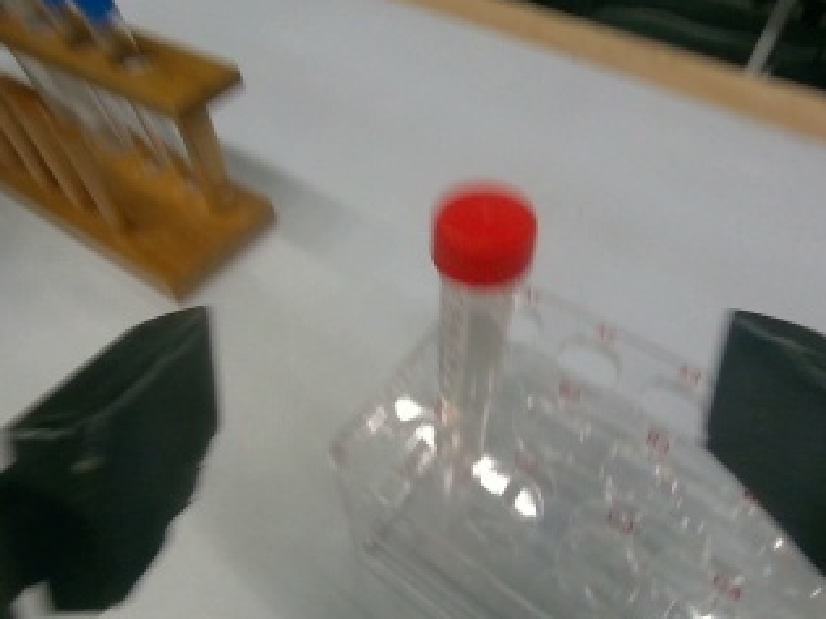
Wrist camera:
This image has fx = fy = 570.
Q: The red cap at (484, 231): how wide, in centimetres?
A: About 1.9cm.
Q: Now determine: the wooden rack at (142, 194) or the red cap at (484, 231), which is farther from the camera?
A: The wooden rack.
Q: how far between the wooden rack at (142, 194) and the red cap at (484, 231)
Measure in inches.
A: About 9.4in.
